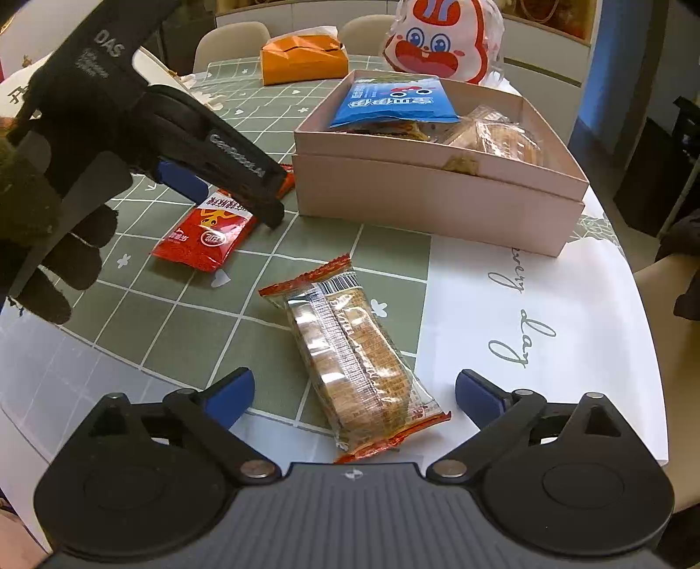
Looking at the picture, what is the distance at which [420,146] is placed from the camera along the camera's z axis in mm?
175

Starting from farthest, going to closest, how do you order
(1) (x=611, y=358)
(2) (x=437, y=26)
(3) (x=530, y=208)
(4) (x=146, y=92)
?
(2) (x=437, y=26) → (3) (x=530, y=208) → (1) (x=611, y=358) → (4) (x=146, y=92)

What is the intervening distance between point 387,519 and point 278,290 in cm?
13.9

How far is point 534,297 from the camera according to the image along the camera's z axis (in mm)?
186

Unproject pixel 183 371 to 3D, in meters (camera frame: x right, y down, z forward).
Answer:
(-0.091, 0.041, 0.154)

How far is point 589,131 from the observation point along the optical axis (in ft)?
8.295

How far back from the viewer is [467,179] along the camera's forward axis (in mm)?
184

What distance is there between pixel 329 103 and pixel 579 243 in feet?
0.771

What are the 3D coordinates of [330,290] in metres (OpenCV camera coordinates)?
(-0.012, -0.002, 0.162)

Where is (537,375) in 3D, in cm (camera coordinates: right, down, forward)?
(10.0, 4.4, 15.4)

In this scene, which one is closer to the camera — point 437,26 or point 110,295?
point 110,295

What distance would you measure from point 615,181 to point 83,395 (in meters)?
3.055

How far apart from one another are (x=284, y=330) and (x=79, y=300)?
0.575 feet

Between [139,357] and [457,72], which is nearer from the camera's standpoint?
[139,357]

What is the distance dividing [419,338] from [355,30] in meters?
1.157

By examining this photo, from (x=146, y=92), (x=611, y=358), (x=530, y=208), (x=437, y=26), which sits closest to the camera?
(x=146, y=92)

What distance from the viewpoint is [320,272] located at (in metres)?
0.172

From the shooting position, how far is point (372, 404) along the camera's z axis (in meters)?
0.127

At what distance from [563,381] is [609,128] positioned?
347.9cm

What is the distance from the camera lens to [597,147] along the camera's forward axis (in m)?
2.313

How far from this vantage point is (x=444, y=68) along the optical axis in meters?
0.425

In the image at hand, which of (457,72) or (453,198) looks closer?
(453,198)

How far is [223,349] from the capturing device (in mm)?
163
